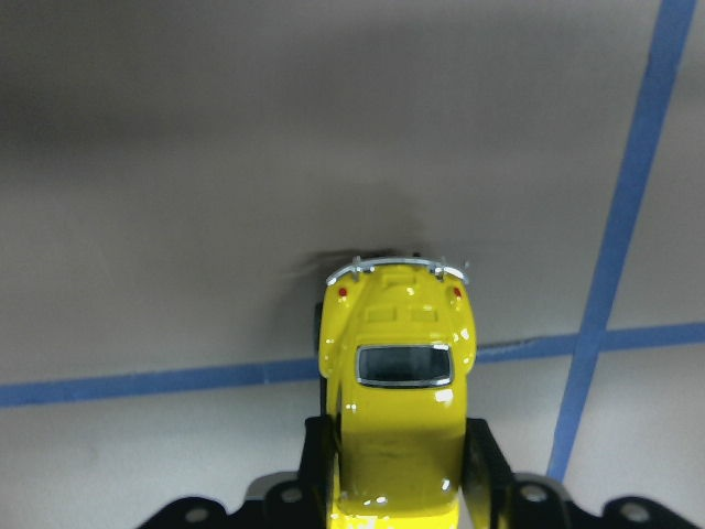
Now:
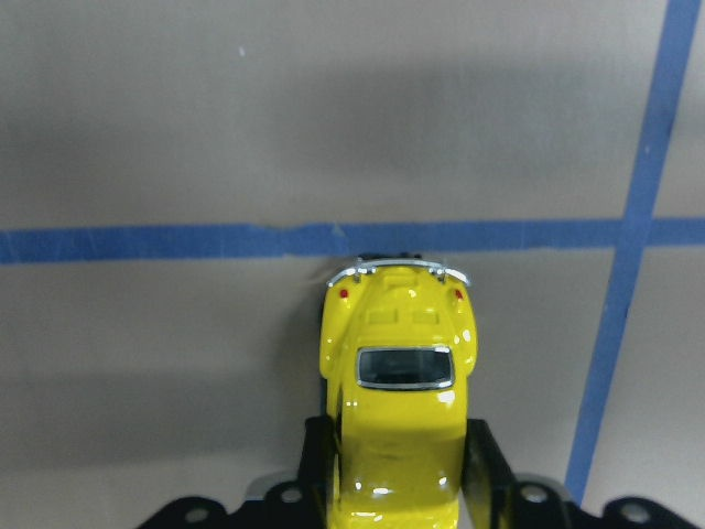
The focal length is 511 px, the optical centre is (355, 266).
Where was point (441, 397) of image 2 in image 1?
moved
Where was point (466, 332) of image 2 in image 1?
moved
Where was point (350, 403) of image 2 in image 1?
moved
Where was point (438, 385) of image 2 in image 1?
moved
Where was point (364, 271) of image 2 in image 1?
moved
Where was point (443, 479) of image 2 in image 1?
moved
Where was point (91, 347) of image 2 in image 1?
out of view
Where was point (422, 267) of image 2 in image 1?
moved
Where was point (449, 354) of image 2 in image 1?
moved
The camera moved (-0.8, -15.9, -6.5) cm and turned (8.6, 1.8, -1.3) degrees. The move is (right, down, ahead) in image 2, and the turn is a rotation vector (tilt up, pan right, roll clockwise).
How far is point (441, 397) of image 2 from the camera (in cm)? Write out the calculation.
In image 1: it moved, so can't triangulate
Estimated depth: about 13.7 cm
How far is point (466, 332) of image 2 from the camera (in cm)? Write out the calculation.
In image 1: it moved, so can't triangulate
Estimated depth: about 14.6 cm
